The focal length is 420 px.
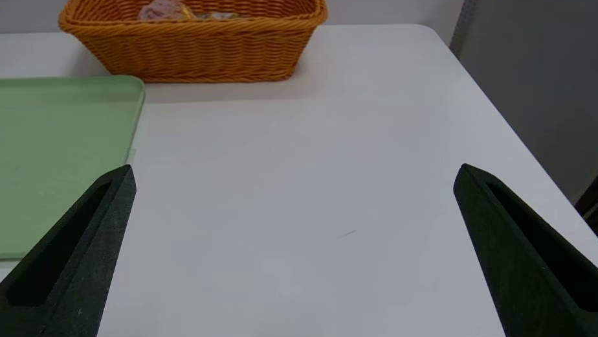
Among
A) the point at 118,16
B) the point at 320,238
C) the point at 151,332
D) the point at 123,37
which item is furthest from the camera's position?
the point at 118,16

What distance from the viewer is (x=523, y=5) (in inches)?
31.86

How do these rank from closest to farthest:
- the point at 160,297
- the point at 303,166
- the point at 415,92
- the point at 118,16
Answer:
1. the point at 160,297
2. the point at 303,166
3. the point at 415,92
4. the point at 118,16

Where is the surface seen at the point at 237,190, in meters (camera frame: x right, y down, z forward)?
(-0.056, 0.020, 0.373)

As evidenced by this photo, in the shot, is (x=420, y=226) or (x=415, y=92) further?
(x=415, y=92)

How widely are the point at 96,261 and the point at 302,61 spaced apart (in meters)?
0.504

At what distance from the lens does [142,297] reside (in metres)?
0.284

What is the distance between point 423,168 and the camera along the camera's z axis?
0.413m

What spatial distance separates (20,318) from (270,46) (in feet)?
1.436

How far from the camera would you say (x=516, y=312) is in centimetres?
9.1

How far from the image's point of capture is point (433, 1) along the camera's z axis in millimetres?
659

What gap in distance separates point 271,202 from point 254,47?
0.195 metres

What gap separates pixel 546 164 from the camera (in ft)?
2.995

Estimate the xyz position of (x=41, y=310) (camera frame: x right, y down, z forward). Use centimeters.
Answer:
(-4.4, 2.4, 6.6)

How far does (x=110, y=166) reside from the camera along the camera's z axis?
383 millimetres

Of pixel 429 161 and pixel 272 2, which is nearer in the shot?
pixel 429 161

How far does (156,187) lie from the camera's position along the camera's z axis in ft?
1.205

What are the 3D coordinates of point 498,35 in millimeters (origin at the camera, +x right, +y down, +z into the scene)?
(379, -253, 862)

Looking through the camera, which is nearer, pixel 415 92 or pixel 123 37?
pixel 123 37

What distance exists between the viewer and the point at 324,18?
0.457 metres

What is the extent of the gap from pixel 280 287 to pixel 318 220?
73 mm

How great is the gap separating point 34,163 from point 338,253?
0.295 m

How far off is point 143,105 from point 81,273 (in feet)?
1.377
